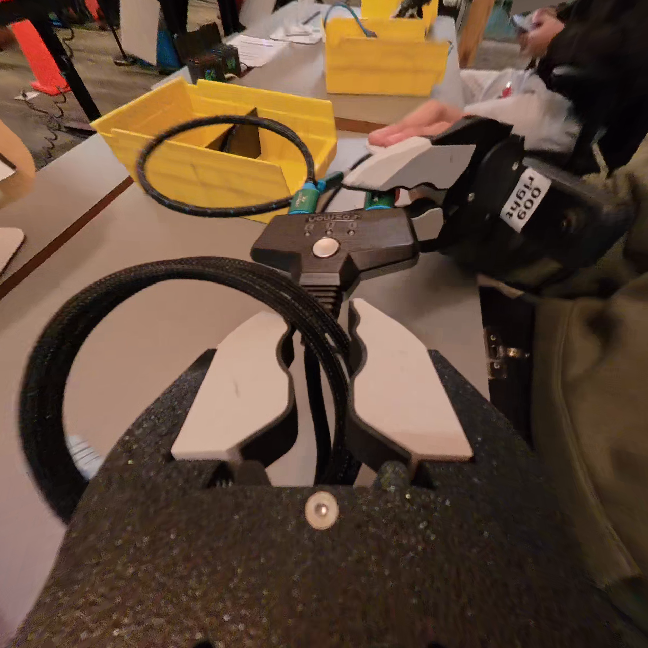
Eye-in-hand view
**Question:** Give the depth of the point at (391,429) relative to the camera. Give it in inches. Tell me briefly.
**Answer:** Looking through the camera, the point at (391,429) is about 2.7 inches away.

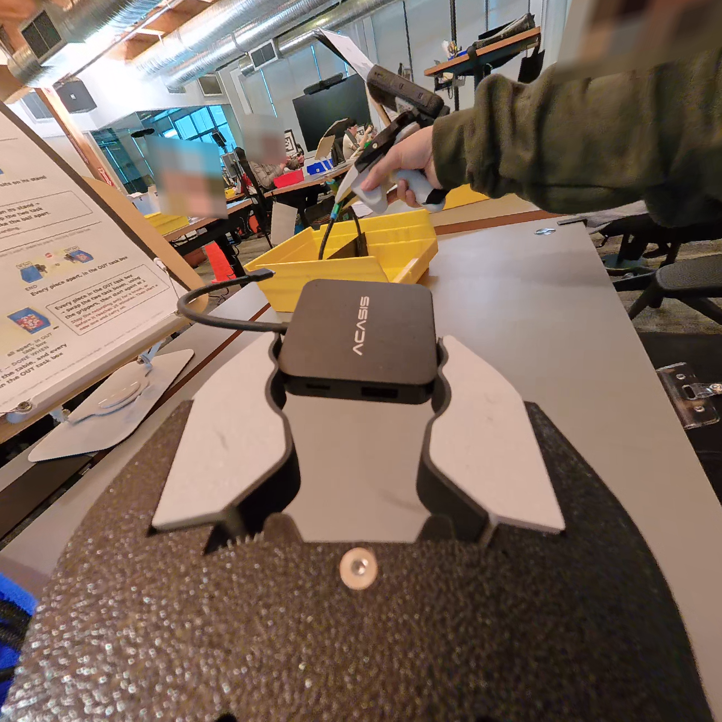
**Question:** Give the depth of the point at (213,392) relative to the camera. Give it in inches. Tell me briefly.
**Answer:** Looking through the camera, the point at (213,392) is about 3.6 inches away.

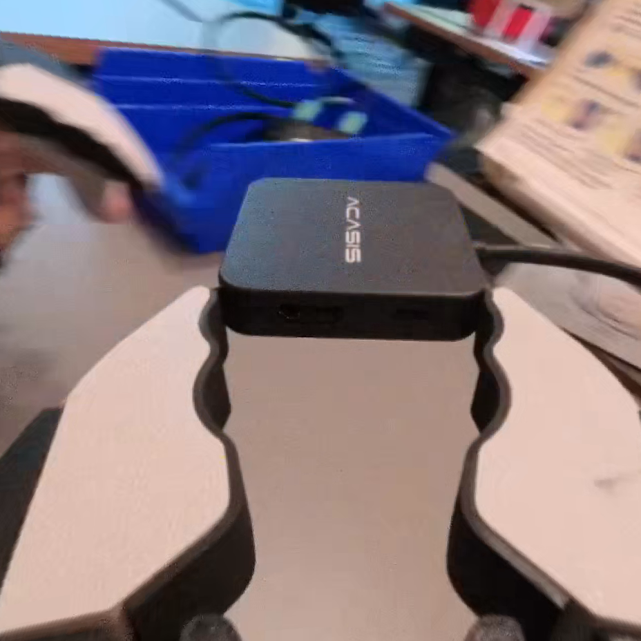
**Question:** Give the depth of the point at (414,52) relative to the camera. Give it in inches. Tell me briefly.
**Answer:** Looking through the camera, the point at (414,52) is about 88.2 inches away.

